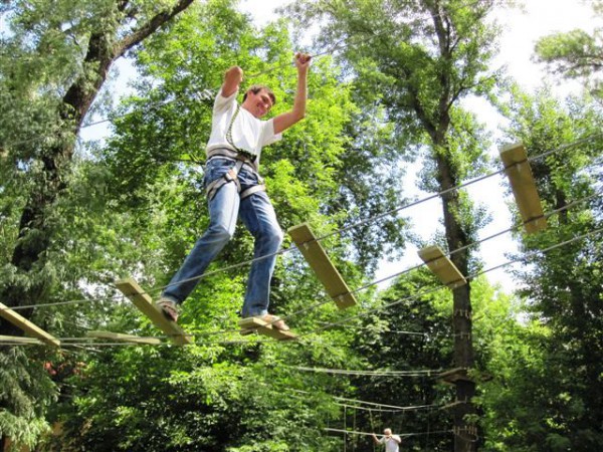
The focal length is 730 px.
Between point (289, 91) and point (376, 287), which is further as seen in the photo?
point (376, 287)

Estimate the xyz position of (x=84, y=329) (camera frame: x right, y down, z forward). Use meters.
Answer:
(-3.97, 1.91, 13.33)

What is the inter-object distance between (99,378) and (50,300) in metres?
2.70

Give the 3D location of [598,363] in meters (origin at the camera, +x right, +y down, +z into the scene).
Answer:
(4.99, 2.30, 12.20)

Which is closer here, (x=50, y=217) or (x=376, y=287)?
(x=50, y=217)

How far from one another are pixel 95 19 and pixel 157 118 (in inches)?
171

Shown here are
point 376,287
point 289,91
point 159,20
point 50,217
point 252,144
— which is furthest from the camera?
point 376,287

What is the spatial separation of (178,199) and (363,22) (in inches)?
256

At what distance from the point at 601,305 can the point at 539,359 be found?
1.39 meters

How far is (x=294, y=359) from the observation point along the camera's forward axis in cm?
1441

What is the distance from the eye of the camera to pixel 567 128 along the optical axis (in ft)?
54.2

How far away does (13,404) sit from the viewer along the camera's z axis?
1035 centimetres

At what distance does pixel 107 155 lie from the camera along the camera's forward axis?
15445mm

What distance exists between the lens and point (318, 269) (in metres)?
4.09

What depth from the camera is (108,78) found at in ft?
40.5

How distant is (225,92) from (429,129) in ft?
45.8

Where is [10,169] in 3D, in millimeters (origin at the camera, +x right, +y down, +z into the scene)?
(-4234, -826, 10578)

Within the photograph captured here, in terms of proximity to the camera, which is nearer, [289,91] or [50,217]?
[50,217]

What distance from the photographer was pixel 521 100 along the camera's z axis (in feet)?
57.2

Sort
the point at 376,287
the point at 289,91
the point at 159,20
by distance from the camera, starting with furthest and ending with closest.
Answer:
the point at 376,287
the point at 289,91
the point at 159,20

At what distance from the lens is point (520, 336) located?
1330 centimetres

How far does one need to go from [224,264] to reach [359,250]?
589cm

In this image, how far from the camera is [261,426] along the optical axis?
1294 cm
